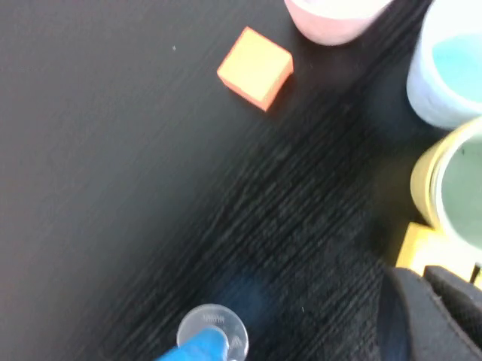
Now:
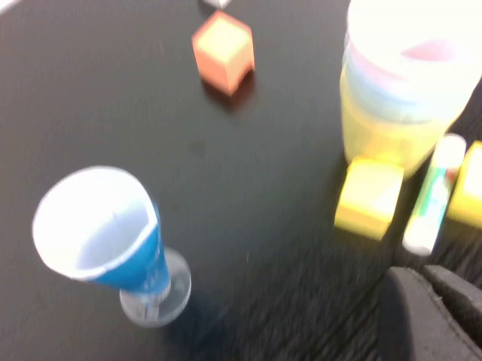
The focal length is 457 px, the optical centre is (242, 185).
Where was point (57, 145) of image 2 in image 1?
[78, 177]
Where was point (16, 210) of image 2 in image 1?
[55, 257]
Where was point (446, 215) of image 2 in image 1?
out of view
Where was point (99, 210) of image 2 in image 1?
out of view
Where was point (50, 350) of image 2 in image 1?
out of view
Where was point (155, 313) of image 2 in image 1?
out of view
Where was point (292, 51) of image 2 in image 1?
hidden
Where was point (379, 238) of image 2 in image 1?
hidden
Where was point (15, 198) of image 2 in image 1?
[50, 243]
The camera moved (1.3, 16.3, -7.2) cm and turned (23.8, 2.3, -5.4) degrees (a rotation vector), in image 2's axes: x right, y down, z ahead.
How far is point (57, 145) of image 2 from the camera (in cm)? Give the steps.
Same point in image 1: (78, 177)
Lens distortion: small
Without the rotation = (78, 177) rotated by (-23.8, -2.3, 5.4) degrees = (35, 360)
Parallax in y = 360 - 145 = 215 px
Pixels from centre = 360 - 185 = 175 px
Depth = (focal length * move down - pixels from centre * move ahead) / parallax = (457 * 16.3 - 175 * (-7.2)) / 215 = (7449.1 - (-1260)) / 215 = 8709.1 / 215 = 40.5 cm
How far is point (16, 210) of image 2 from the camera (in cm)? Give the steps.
Same point in image 1: (55, 257)
Lens distortion: small
Without the rotation = (55, 257) rotated by (-23.8, -2.3, 5.4) degrees = (-18, 458)
Parallax in y = 458 - 210 = 248 px
Pixels from centre = 458 - 185 = 273 px
Depth = (focal length * move down - pixels from centre * move ahead) / parallax = (457 * 16.3 - 273 * (-7.2)) / 248 = (7449.1 - (-1965.6)) / 248 = 9414.7 / 248 = 38.0 cm
